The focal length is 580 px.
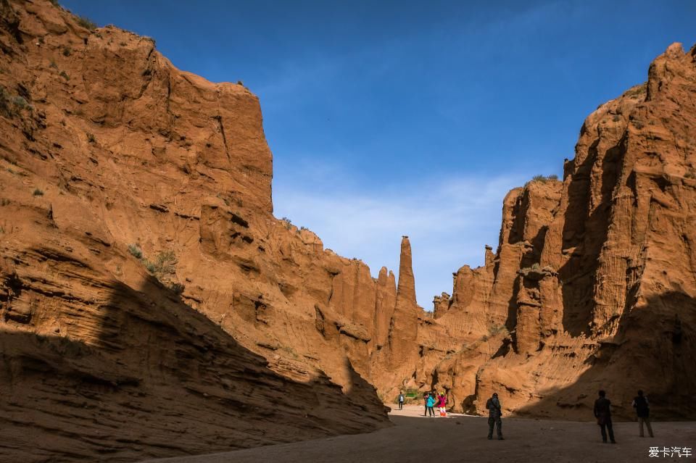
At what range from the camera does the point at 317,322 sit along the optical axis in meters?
33.1

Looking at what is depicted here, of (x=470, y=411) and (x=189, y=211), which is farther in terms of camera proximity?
(x=470, y=411)

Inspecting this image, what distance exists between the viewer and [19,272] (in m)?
14.6

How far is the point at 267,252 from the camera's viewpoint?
114ft

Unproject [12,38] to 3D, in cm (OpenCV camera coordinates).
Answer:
(-1430, -822, 2475)

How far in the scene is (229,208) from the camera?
98.6 ft

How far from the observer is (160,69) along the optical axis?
31.8 meters

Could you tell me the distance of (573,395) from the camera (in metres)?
34.8

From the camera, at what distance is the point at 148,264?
23.3 meters

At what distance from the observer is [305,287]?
3844 cm

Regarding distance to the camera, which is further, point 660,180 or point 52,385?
point 660,180

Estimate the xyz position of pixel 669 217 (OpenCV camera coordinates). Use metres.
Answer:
(20.64, -0.93, 37.25)

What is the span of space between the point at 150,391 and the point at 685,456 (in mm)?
13489

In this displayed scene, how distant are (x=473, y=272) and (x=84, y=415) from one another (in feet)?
218

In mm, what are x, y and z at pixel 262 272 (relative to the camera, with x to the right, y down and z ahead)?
(-4531, 2141, 30609)

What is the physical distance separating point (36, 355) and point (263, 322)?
1507cm

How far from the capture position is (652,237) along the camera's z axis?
3716cm

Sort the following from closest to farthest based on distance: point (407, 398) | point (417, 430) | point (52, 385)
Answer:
point (52, 385), point (417, 430), point (407, 398)

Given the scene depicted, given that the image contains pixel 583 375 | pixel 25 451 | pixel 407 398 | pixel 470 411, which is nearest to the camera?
pixel 25 451

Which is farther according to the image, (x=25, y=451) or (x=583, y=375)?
(x=583, y=375)

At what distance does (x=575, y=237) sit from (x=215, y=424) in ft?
129

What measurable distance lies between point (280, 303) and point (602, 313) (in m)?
22.1

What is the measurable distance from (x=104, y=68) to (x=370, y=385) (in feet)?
71.7
